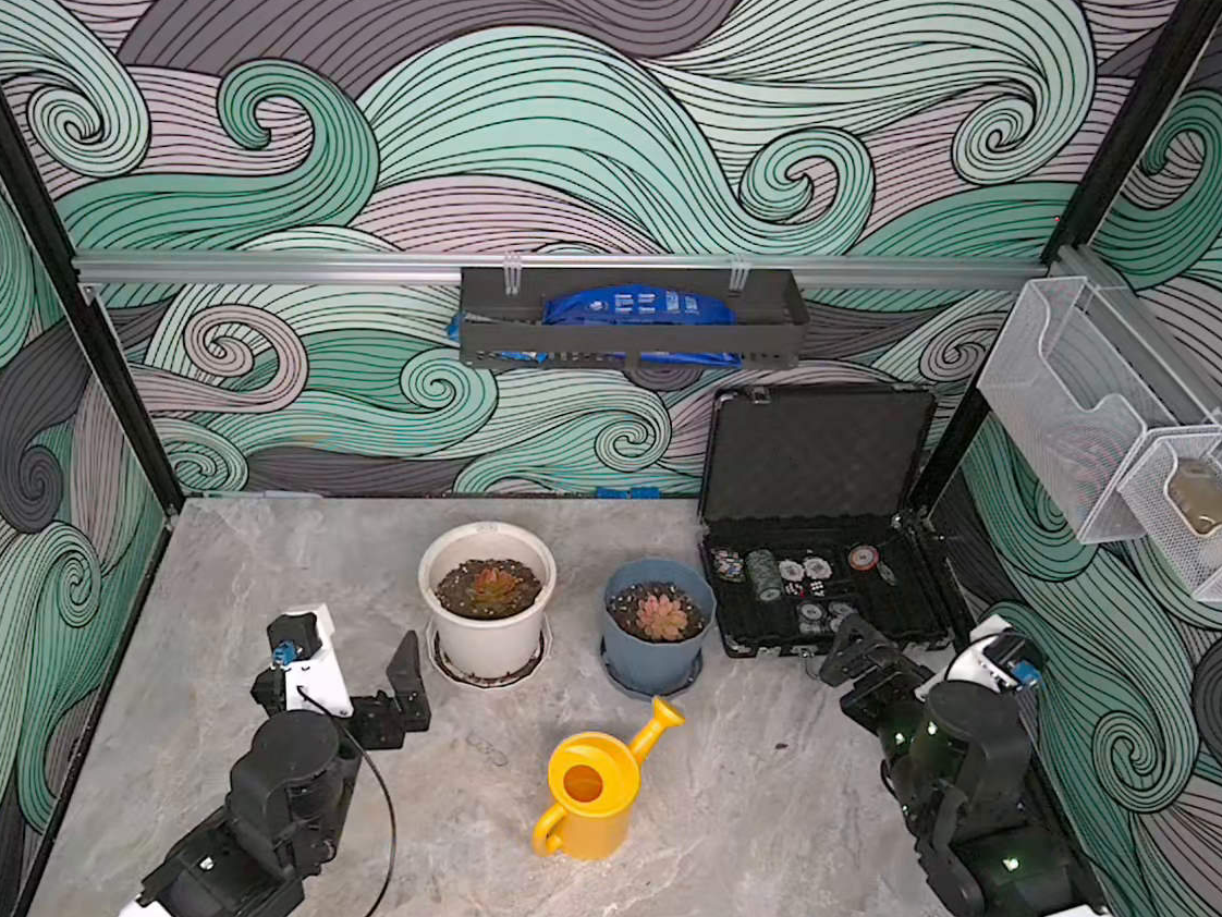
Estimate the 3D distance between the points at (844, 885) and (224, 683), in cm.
77.5
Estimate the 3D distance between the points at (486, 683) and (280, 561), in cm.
37.1
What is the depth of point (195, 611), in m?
1.093
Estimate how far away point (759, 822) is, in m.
0.908
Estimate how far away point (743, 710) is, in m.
1.003
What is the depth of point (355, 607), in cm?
110.2
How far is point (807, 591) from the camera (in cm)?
109.8
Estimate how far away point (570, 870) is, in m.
0.868
